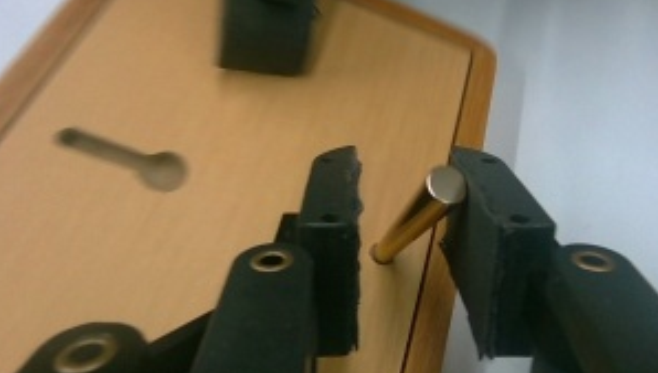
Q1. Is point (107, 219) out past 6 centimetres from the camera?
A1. Yes

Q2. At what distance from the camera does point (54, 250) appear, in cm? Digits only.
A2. 10.2

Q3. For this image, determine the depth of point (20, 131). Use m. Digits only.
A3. 0.111

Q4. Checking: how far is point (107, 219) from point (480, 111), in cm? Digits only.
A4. 10.8

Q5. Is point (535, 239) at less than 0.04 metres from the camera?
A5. No

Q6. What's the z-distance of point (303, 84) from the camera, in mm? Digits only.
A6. 137

